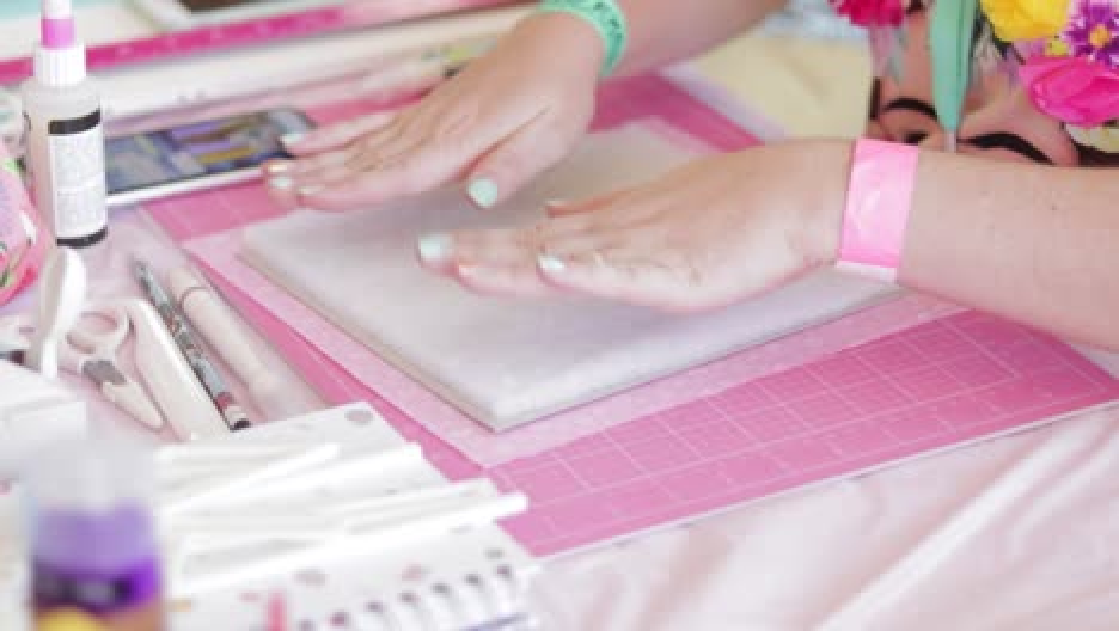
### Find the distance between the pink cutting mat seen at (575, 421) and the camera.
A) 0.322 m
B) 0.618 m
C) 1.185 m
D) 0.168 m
C)

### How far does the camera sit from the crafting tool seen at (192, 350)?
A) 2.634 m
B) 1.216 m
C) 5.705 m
B)

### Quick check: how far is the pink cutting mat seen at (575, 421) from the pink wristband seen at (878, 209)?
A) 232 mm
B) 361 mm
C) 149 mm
C)

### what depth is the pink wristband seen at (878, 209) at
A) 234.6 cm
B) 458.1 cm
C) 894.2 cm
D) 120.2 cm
D)

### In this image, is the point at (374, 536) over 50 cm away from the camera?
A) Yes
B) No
A)

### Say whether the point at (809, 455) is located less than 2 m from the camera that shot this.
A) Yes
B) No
A)

